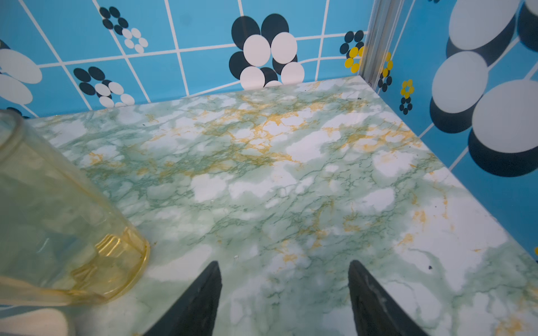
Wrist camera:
the tall yellow-amber tumbler at pixel x=75, y=252 fingertip range	137 mm
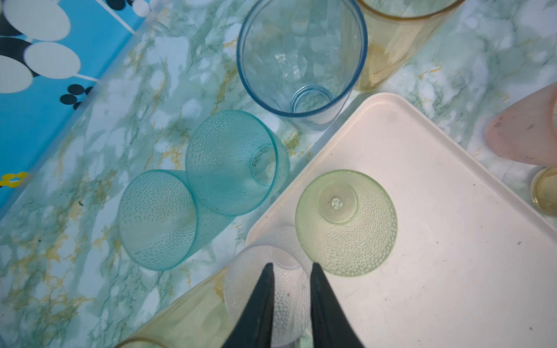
the tray at pixel x=463, y=286 fingertip range	247 mm
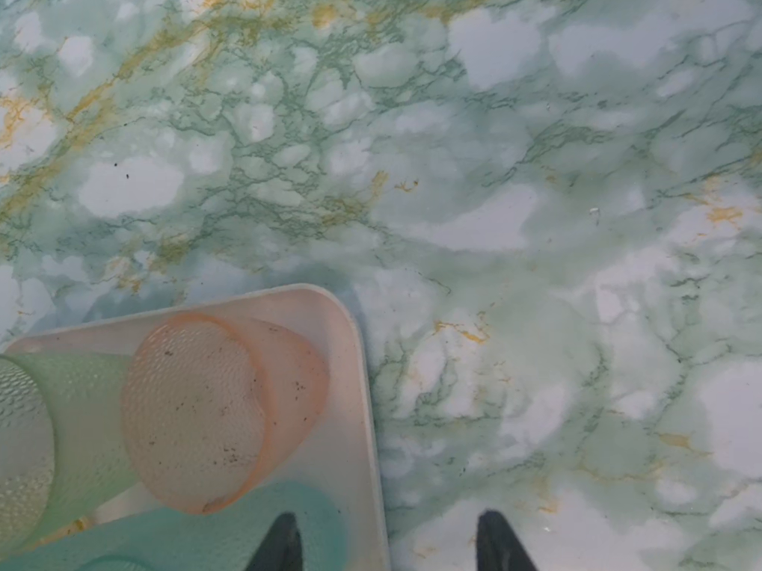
the tray at pixel x=333, y=460 fingertip range	179 mm
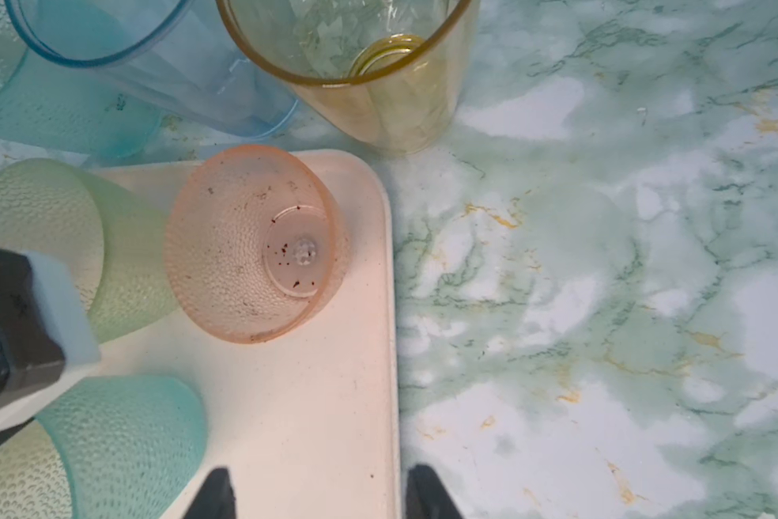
the tray at pixel x=299, y=395 fingertip range	188 mm
